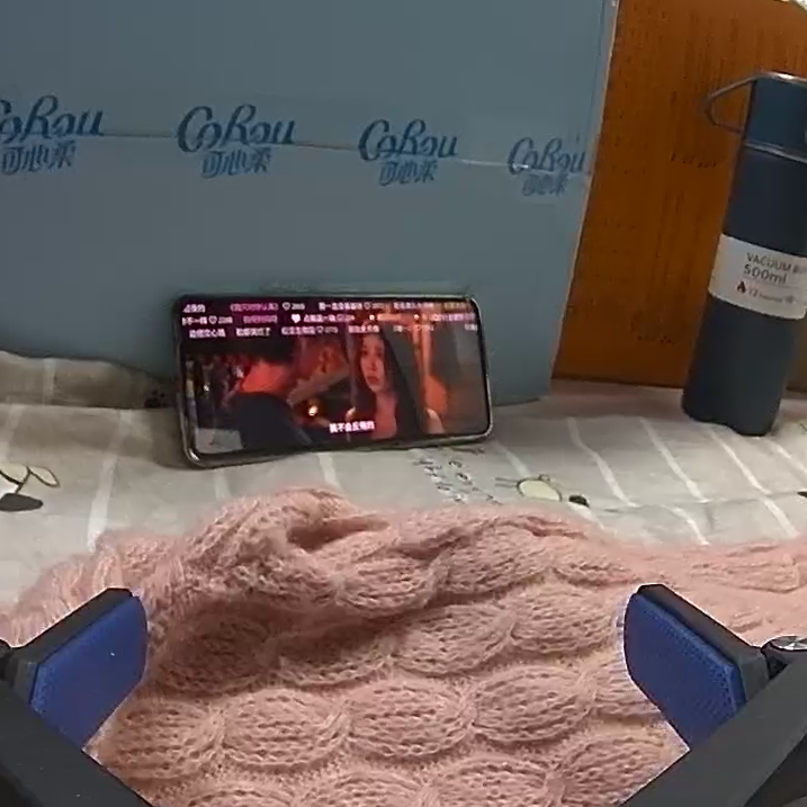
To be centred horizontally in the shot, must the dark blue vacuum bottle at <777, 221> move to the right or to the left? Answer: Left
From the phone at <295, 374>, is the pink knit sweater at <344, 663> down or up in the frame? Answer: Down
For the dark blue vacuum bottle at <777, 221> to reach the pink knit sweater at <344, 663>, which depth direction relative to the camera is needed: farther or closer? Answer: Closer
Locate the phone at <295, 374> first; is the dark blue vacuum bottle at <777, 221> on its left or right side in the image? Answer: Right
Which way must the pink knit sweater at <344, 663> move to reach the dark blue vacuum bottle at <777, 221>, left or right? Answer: Right
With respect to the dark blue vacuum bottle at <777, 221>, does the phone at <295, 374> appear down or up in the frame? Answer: Down
